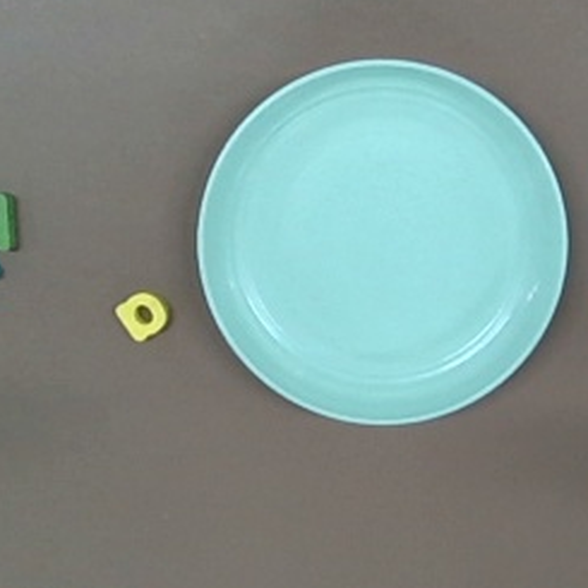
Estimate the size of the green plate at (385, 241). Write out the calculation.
Actual span ~ 19.9 cm
Edges: (198, 243), (567, 243)
Apparent span = 567 - 198 = 369 px
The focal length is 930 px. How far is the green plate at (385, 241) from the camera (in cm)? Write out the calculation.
Distance = focal length * actual span / apparent span = 930 * 19.9 / 369 = 50.2 cm
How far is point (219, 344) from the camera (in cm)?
53.8
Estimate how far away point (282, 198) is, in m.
0.514
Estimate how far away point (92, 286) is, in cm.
53.1
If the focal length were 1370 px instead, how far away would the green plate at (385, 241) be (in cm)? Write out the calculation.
Distance = focal length * actual span / apparent span = 1370 * 19.9 / 369 = 73.9 cm
